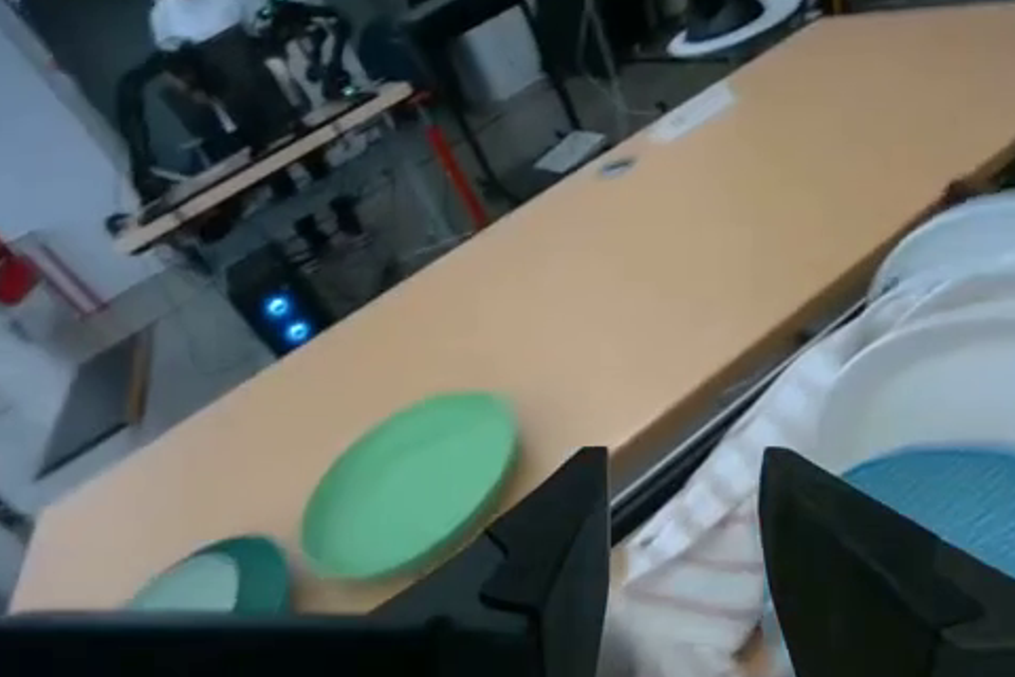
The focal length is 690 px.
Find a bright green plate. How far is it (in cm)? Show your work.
Location: (404, 493)
Edge pixels: (308, 556), (512, 415)
Apparent size = √((512 - 308)² + (556 - 415)²) = 248 px
Physical size ≈ 24.3 cm
Distance from the camera = focal length · physical size / apparent size = 690 · 24.3 / 248 = 67.6 cm
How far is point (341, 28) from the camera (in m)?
2.660
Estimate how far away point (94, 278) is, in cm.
397.2
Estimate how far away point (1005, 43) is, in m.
1.076
